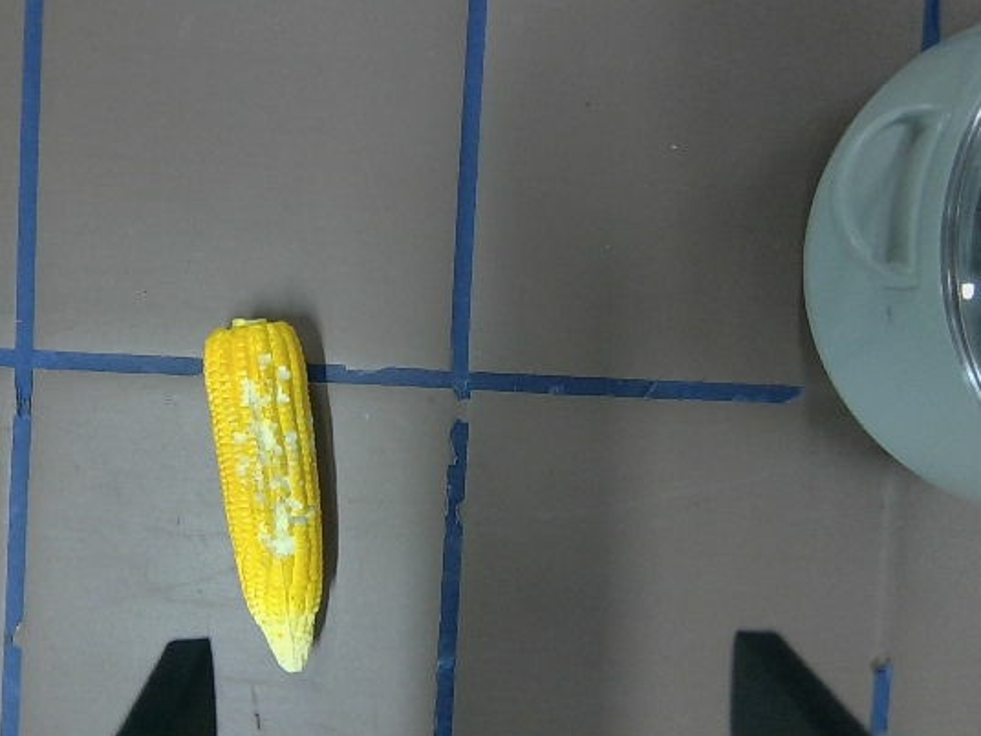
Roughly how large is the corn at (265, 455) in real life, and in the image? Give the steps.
Real size ~ 18.3 cm
Opposite edges: (248, 321), (293, 670)
Apparent size = sqrt((293 - 248)**2 + (670 - 321)**2) = 352 px
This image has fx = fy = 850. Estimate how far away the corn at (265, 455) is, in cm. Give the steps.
Depth = focal length * real size / apparent size = 850 * 18.3 / 352 = 44.2 cm
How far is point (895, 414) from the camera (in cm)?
38.0
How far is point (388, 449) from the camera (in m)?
0.464
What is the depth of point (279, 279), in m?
0.463
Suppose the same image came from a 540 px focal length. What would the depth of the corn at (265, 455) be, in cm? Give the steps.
Depth = focal length * real size / apparent size = 540 * 18.3 / 352 = 28.1 cm
